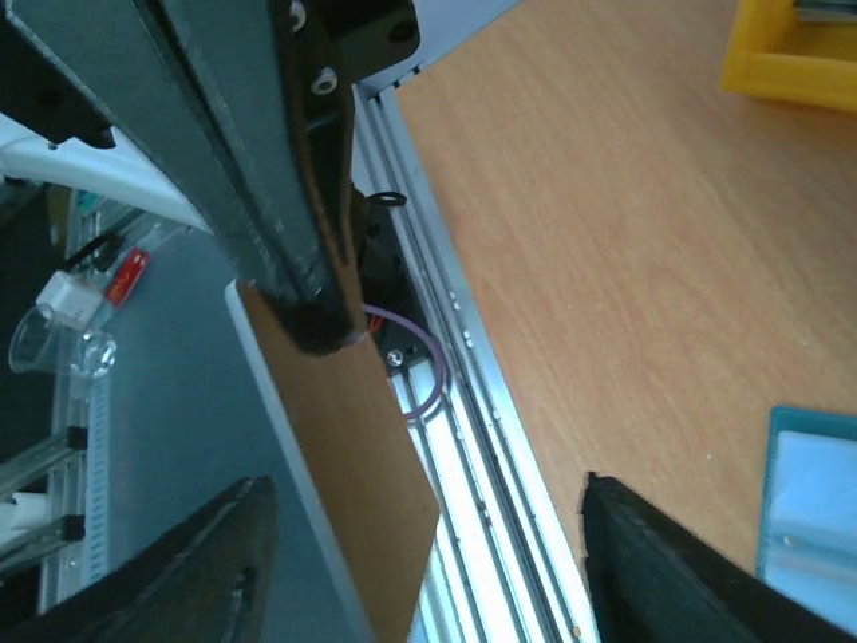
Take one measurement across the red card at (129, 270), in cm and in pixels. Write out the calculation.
Physical span: about 8.6 cm
Edge pixels: (111, 302), (142, 250)
Apparent span = sqrt((142 - 111)^2 + (302 - 250)^2) = 61 px
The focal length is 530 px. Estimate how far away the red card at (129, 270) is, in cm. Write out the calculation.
Distance from the camera = focal length * physical span / apparent span = 530 * 8.6 / 61 = 74.7 cm
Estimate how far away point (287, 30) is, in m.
0.092
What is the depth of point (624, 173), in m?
0.448
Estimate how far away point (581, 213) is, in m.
0.455
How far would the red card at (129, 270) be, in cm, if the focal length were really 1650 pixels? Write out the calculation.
Distance from the camera = focal length * physical span / apparent span = 1650 * 8.6 / 61 = 232.6 cm
